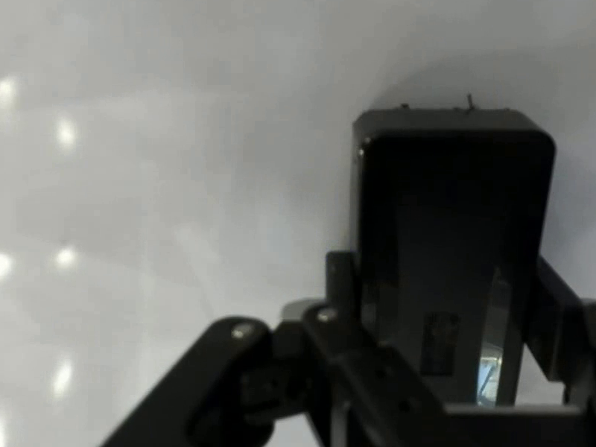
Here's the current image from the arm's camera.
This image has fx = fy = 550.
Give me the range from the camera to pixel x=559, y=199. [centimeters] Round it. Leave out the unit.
17
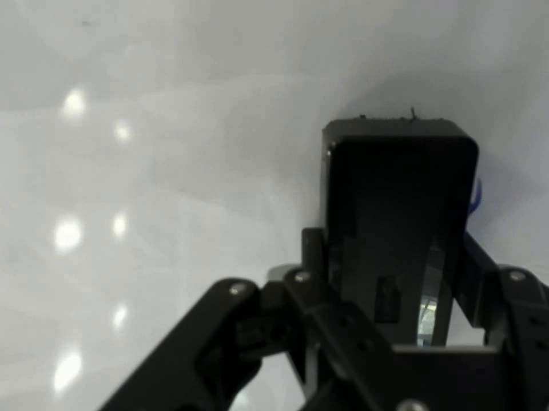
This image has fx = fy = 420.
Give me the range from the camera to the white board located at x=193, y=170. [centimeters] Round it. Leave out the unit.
17
